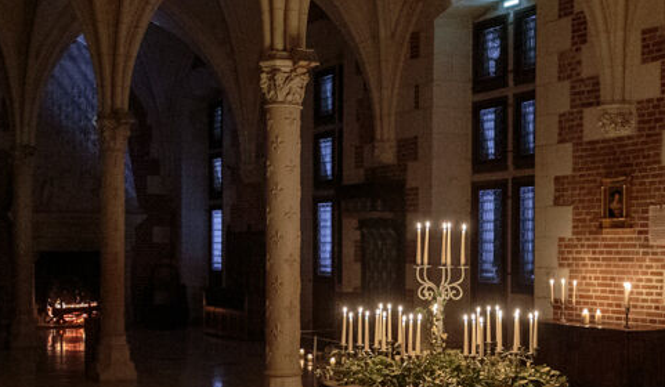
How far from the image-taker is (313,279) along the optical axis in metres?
15.0

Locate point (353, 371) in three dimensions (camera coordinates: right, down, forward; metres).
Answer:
(0.13, 1.08, 5.37)

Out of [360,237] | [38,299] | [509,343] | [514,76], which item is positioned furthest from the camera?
[38,299]

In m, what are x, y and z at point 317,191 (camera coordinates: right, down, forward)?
(-0.25, -0.02, 15.03)

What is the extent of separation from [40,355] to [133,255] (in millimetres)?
5921

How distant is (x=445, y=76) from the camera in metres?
11.9

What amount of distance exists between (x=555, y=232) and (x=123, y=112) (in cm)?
533

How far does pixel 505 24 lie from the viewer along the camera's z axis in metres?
11.5

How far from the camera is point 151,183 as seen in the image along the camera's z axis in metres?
19.4

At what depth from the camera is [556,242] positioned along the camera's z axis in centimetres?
1016

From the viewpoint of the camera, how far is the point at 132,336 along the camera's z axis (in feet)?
53.3

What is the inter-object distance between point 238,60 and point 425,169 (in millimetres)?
4818

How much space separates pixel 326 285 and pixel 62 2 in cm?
588

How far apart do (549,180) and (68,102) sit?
12.1 metres

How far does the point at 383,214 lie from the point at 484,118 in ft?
6.57

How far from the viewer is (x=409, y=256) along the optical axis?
40.2 ft

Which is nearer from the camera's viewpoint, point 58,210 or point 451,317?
point 451,317

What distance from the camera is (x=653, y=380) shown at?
8.56 m

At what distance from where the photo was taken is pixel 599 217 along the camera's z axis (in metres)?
9.65

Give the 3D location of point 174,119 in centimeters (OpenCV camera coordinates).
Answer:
(-334, -155, 1929)

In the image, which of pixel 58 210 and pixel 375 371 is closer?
pixel 375 371

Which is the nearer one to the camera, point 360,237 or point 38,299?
point 360,237

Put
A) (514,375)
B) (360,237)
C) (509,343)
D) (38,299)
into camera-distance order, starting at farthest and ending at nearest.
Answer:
(38,299) > (360,237) > (509,343) > (514,375)
